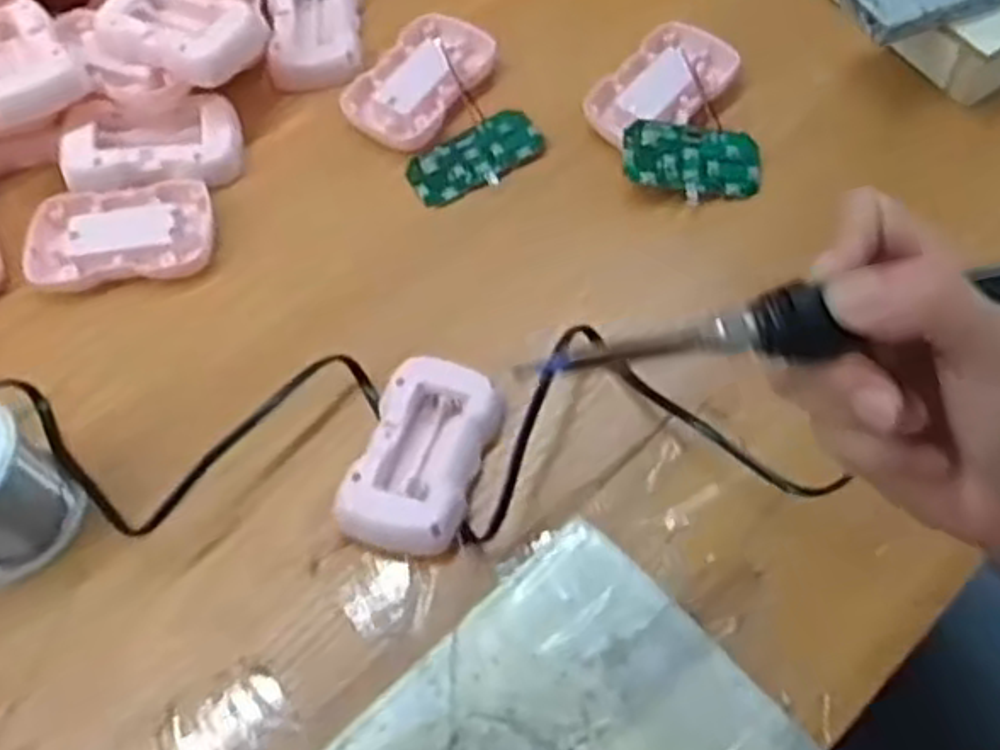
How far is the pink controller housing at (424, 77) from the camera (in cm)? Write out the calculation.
Edge pixels: (366, 136), (477, 26)
Real span ≈ 8.6 cm
Apparent span = √((477 − 366)² + (136 − 26)²) = 156 px
Focal length ≈ 1020 px
Depth = focal length × real span ÷ apparent span = 1020 × 8.6 ÷ 156 = 56.2 cm
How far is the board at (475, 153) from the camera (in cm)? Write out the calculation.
Edge pixels: (415, 192), (536, 126)
Real span ≈ 7.4 cm
Apparent span = √((536 − 415)² + (192 − 126)²) = 138 px
Depth = focal length × real span ÷ apparent span = 1020 × 7.4 ÷ 138 = 54.7 cm
